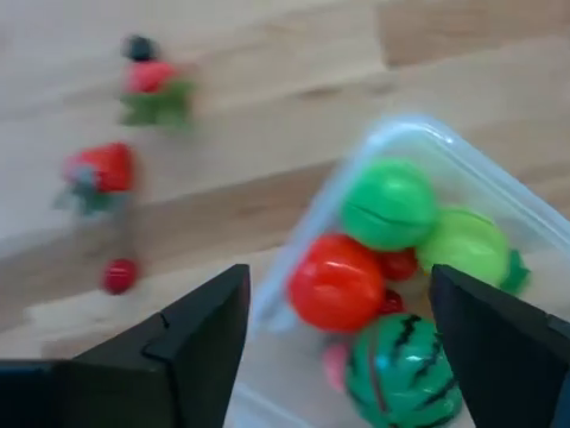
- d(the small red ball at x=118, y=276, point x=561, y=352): 225 millimetres
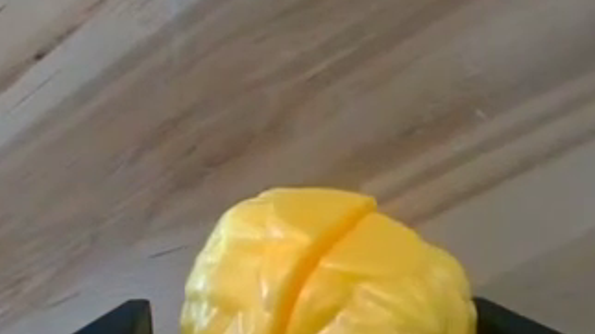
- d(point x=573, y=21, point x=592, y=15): 3 millimetres
